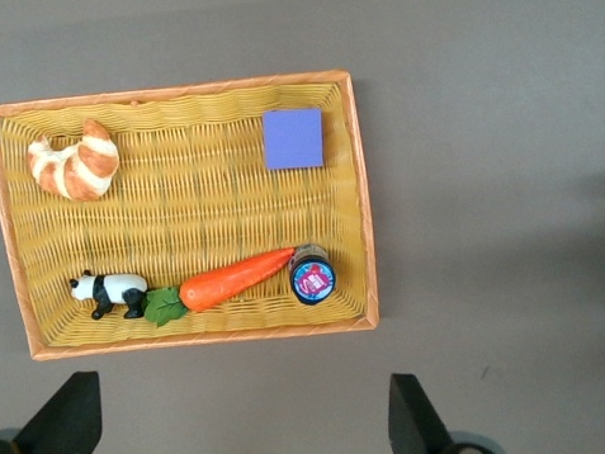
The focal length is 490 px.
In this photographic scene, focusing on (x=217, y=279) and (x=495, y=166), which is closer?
(x=217, y=279)

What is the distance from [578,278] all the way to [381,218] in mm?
260

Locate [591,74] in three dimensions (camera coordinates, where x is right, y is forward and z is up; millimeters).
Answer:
(340, 591, 181)

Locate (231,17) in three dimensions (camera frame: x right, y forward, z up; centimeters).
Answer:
(-8.2, 55.6, 24.2)

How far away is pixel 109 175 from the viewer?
21.19 inches

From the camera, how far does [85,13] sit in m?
0.55

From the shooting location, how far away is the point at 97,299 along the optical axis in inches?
21.94

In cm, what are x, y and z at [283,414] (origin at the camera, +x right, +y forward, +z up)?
(-2.5, 62.8, -23.8)

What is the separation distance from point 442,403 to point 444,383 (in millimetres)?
27

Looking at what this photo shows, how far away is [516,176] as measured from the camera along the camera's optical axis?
0.60 m

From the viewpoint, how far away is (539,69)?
1.925 ft

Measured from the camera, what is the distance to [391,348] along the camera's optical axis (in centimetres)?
62.4

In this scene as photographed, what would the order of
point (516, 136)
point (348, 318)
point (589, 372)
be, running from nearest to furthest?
point (348, 318), point (516, 136), point (589, 372)

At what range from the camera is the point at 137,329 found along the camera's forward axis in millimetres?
555

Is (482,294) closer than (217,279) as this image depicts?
No

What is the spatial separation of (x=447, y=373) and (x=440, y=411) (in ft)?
0.17

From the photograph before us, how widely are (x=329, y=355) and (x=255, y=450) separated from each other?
15.8 centimetres

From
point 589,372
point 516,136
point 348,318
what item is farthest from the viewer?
point 589,372

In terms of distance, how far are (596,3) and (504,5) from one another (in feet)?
0.35

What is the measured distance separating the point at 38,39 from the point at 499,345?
0.67 metres

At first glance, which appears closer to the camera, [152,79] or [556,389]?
[152,79]

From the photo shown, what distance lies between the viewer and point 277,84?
0.51 m

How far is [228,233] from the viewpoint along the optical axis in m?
0.58
